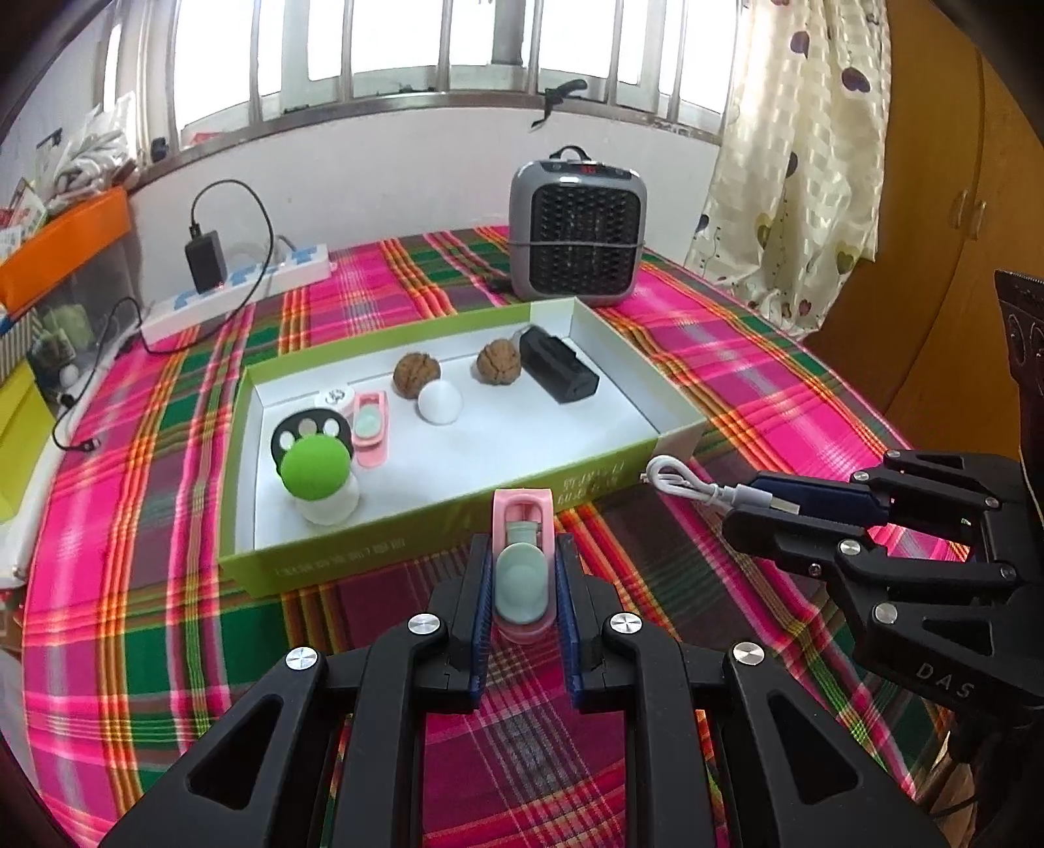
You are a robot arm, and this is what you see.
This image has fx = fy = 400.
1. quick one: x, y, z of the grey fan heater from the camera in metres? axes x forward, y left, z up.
(0.280, -0.045, 0.183)
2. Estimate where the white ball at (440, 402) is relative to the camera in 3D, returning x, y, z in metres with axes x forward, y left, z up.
(0.218, 0.045, 0.023)
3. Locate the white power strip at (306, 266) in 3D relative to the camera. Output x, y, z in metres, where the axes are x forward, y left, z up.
(0.367, 0.238, 0.196)
